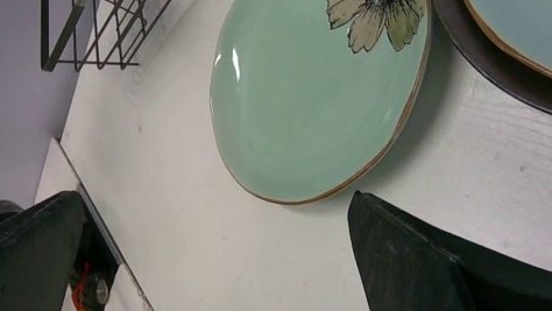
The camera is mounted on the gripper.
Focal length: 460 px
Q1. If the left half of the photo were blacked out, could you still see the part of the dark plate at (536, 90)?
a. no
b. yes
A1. b

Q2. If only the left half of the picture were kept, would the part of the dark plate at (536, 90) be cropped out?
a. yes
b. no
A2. a

